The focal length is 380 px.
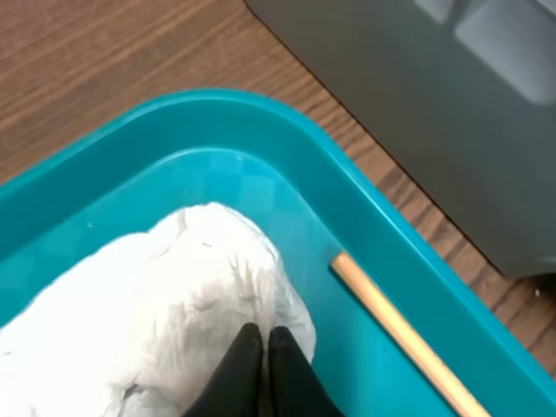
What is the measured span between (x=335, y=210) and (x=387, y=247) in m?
0.021

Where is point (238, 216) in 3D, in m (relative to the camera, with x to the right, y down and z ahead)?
(-0.012, 0.002, 0.116)

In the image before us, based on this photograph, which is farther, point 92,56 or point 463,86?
point 92,56

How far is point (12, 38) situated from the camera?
0.525ft

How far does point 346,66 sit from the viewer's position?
13.3 centimetres

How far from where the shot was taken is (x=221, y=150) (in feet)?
0.458

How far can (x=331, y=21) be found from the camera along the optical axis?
0.125 metres

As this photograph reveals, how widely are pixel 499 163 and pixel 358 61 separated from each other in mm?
55

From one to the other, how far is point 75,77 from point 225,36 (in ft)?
0.216

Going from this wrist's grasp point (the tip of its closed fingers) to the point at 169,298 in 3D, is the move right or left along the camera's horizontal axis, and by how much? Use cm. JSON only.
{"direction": "left", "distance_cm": 2.7}

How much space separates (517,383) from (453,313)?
2.5 centimetres

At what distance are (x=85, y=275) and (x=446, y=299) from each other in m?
0.109

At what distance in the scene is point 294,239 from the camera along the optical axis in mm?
131

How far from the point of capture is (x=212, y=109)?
0.435ft

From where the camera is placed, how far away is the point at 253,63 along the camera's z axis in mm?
160

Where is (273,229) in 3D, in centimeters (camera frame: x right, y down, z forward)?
(-0.1, 0.7, 13.1)

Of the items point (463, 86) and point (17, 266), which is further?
point (17, 266)

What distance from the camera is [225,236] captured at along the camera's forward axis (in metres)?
0.111

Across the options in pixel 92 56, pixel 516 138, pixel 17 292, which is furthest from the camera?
pixel 92 56

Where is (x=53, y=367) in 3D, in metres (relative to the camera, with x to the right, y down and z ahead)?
(-0.062, 0.044, 0.102)

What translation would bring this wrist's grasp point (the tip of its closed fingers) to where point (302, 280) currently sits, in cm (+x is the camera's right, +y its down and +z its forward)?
(1.2, -1.0, 3.1)

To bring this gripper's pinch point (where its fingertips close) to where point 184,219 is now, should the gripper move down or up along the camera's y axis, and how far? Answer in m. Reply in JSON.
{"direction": "up", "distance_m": 0.031}

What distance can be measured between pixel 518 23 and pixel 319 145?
0.060 metres

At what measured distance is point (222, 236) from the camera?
0.111 m

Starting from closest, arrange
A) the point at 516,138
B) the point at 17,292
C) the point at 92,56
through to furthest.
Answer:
the point at 516,138 → the point at 17,292 → the point at 92,56

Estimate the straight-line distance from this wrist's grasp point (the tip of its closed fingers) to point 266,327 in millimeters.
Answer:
6

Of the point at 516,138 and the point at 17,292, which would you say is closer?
the point at 516,138
